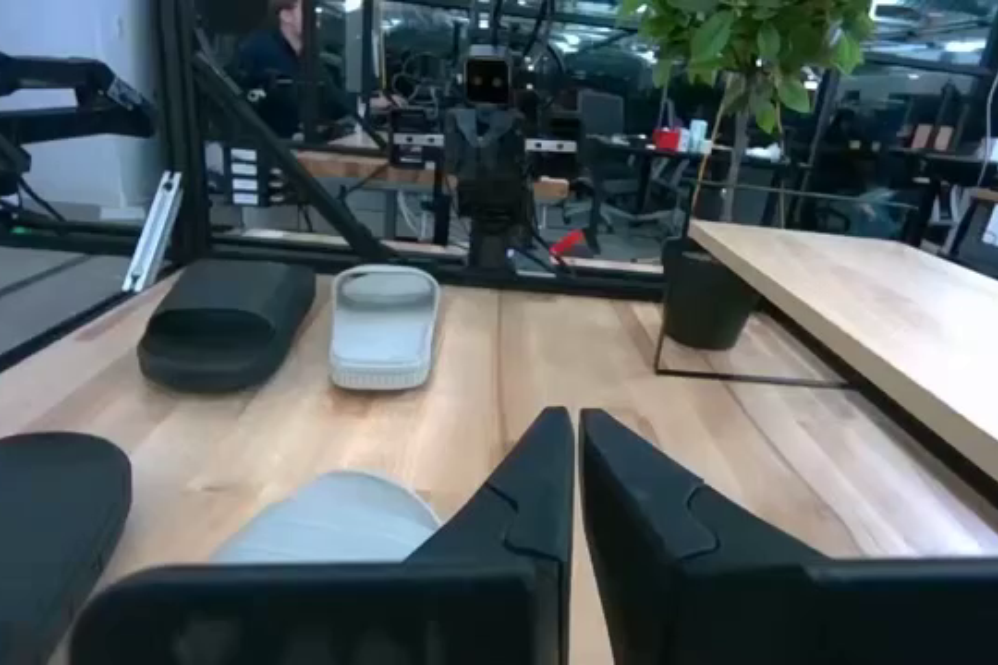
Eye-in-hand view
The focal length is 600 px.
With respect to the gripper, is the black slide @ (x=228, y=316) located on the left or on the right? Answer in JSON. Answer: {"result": "left"}
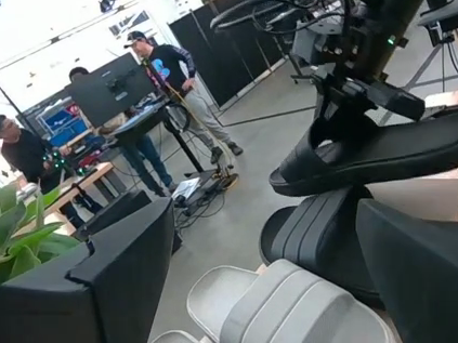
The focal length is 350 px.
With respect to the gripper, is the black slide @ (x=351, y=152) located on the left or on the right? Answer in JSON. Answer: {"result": "right"}
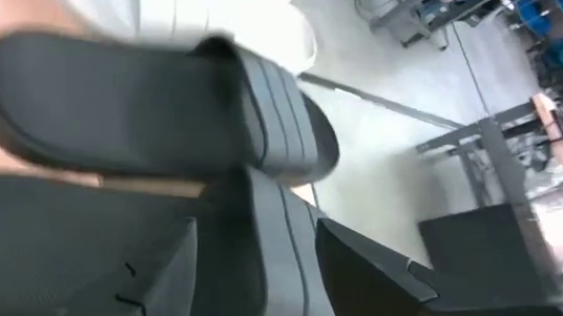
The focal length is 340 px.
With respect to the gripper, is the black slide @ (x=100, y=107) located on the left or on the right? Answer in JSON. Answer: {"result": "left"}
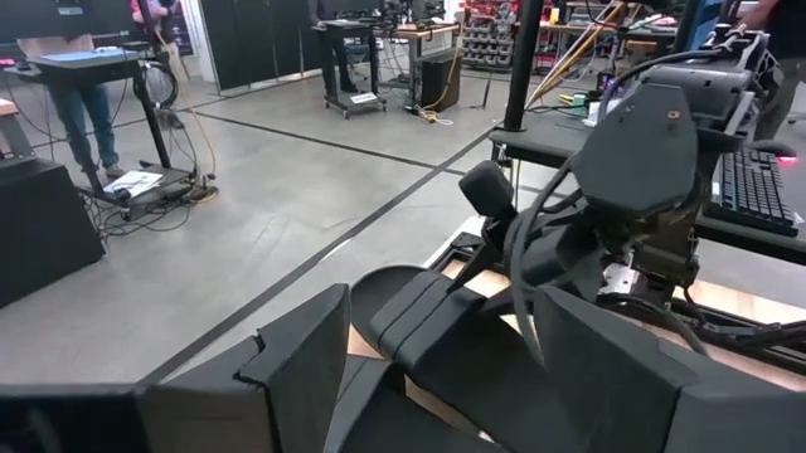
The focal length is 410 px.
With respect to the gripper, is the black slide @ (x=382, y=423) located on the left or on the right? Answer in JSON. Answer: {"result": "left"}
